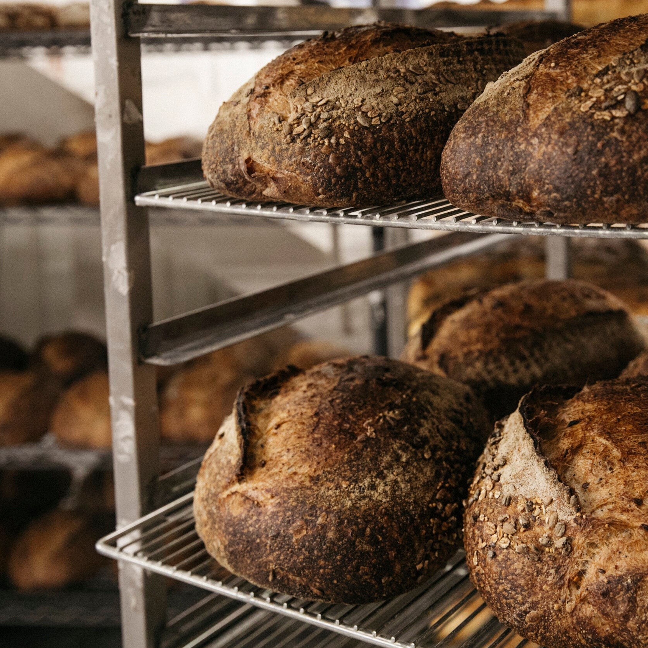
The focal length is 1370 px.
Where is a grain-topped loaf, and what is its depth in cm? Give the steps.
Position in the image: (351, 117)
Edge pixels: (205, 169), (523, 53)
Size in pixels = √((523 - 205)² + (169 - 53)²) = 338 px
Actual size ≈ 24.1 cm
Distance = focal length × actual size / size in pixels = 1370 × 24.1 / 338 = 97.7 cm
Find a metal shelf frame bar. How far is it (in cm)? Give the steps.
Position in the image: (297, 297)
Edge pixels: (143, 350), (505, 236)
Size in pixels = √((505 - 143)² + (350 - 236)²) = 380 px
Actual size ≈ 31.4 cm
Distance = focal length × actual size / size in pixels = 1370 × 31.4 / 380 = 113.2 cm
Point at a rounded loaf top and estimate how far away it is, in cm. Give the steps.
Position in the image: (340, 479)
Edge pixels: (200, 531), (486, 423)
Size in pixels = √((486 - 200)² + (531 - 423)²) = 306 px
Actual size ≈ 21.6 cm
Distance = focal length × actual size / size in pixels = 1370 × 21.6 / 306 = 96.7 cm
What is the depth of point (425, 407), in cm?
101.1
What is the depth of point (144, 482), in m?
1.077
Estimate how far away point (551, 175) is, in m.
0.855
